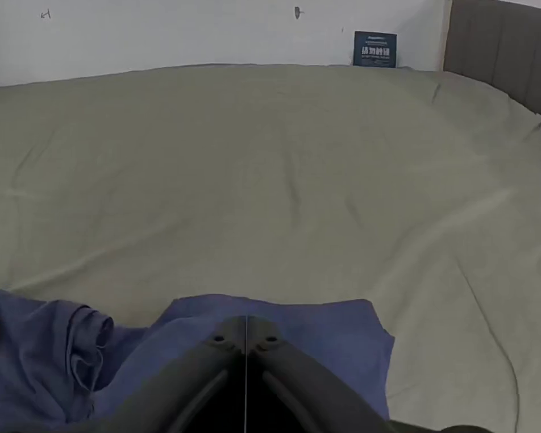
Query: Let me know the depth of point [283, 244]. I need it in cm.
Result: 34.2cm.
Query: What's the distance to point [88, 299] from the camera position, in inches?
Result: 10.7in.
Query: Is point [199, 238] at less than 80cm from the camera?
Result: Yes.
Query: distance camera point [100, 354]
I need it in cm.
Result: 20.1cm.
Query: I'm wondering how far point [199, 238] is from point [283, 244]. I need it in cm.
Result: 9.0cm.
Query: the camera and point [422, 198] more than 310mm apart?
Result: Yes.
